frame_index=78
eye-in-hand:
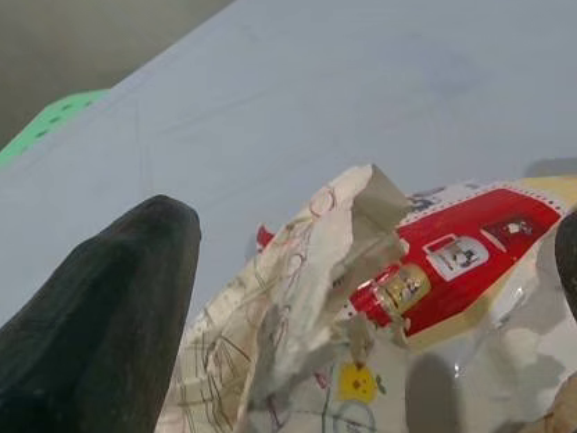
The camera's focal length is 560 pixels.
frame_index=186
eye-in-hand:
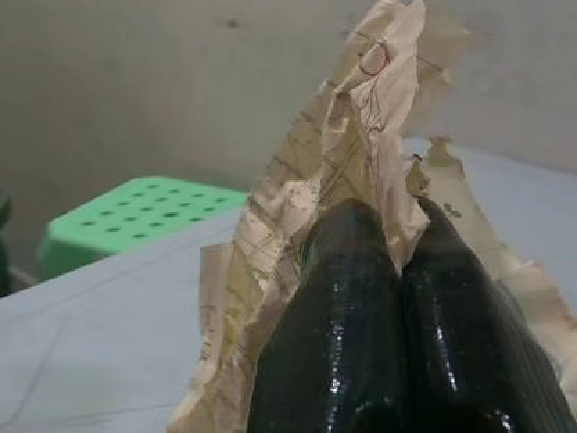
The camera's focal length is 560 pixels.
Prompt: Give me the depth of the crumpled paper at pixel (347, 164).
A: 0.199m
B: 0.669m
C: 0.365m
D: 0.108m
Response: D: 0.108m

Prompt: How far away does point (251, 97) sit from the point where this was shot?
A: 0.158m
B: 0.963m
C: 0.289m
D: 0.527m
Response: B: 0.963m

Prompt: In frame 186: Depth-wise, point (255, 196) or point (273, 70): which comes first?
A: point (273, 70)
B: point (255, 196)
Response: B: point (255, 196)

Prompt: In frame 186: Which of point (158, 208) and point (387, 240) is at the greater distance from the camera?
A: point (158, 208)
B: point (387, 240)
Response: A: point (158, 208)

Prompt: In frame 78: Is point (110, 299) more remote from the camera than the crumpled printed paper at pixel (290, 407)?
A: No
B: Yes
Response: A: No

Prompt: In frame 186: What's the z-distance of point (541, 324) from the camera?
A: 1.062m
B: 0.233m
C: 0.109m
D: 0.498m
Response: C: 0.109m

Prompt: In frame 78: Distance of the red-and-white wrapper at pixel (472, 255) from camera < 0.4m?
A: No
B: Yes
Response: B: Yes

